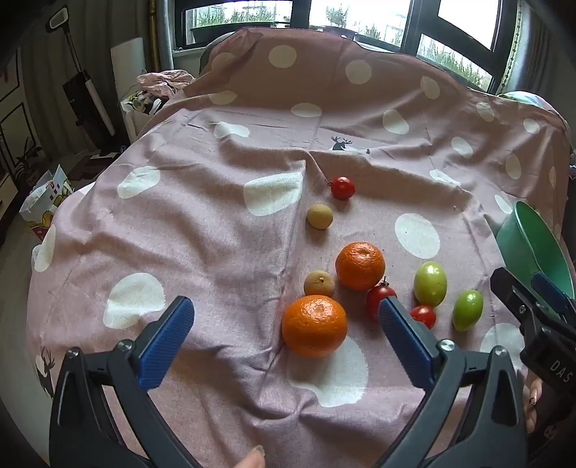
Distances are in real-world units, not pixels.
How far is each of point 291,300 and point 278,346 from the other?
1.72 inches

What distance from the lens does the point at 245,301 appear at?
0.159 m

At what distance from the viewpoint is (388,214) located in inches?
10.19

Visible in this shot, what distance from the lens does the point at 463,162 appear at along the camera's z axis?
37.5cm

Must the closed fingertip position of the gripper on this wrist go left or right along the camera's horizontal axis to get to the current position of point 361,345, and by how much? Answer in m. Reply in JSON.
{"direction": "right", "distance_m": 0.060}

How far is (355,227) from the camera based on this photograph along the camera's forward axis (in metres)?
0.240

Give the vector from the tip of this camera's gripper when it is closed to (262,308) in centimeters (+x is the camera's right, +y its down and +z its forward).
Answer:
(-1.7, 1.5, 1.4)

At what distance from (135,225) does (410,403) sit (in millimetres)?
308

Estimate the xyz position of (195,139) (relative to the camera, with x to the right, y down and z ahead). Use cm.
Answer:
(-15.7, -16.3, 32.3)

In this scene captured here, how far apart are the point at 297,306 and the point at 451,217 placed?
0.871 feet

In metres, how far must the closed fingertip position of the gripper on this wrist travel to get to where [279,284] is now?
0.027

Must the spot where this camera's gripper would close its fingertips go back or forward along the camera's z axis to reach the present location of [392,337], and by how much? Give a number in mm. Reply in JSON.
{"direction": "back", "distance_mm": 45}

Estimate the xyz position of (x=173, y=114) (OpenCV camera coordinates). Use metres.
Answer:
(-0.244, -0.257, 0.371)

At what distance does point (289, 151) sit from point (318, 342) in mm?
216

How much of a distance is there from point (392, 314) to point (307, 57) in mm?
567

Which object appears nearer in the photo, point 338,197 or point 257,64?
point 338,197

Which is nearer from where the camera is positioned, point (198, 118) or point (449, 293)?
point (449, 293)

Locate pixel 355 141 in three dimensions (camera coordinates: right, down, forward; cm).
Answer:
(12.2, -17.3, 36.6)

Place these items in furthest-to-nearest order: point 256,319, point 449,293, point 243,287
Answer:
point 449,293 > point 243,287 > point 256,319

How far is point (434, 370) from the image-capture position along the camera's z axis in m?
0.054

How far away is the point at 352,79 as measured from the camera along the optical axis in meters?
0.418

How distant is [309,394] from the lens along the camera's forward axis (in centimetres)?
11.3

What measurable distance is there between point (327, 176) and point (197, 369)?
0.254 m

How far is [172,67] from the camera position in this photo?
0.711 meters

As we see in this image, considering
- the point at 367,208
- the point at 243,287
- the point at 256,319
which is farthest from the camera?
the point at 367,208

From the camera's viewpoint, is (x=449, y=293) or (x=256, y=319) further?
(x=449, y=293)

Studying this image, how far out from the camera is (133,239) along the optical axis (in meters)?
0.193
